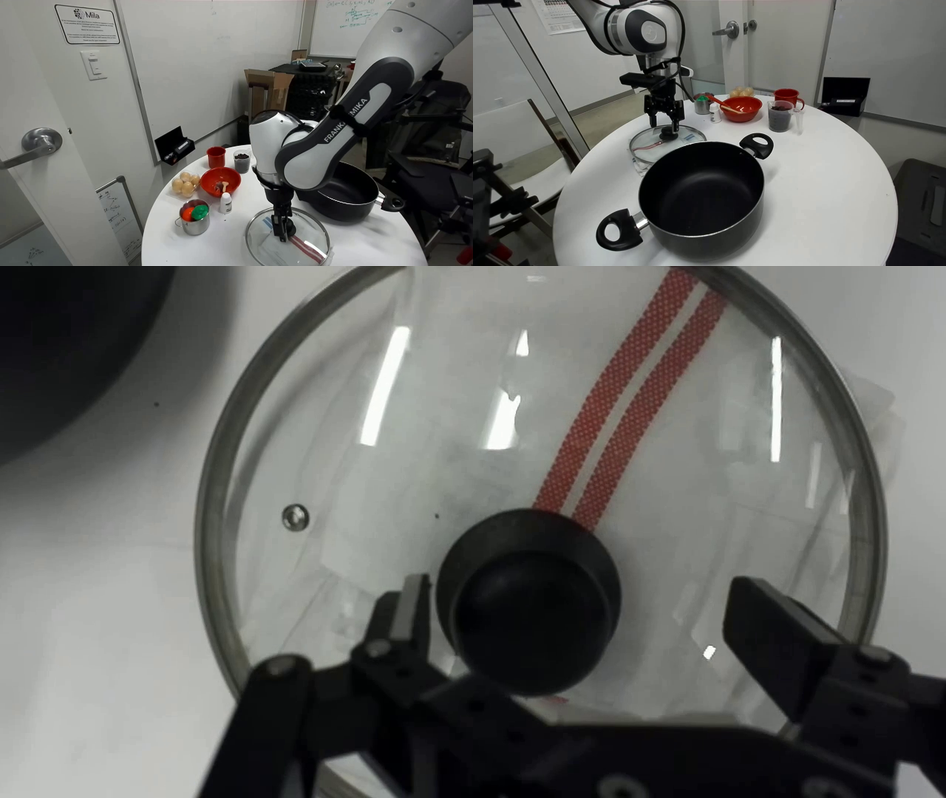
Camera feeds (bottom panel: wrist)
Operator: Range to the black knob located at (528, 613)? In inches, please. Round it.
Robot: 7 inches
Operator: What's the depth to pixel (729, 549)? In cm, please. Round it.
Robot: 22 centimetres
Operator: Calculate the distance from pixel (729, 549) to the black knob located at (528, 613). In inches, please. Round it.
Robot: 4 inches
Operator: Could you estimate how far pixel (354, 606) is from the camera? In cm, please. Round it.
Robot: 22 centimetres
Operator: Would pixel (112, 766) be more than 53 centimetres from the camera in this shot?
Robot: no
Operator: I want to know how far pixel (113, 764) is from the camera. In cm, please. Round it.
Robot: 24 centimetres
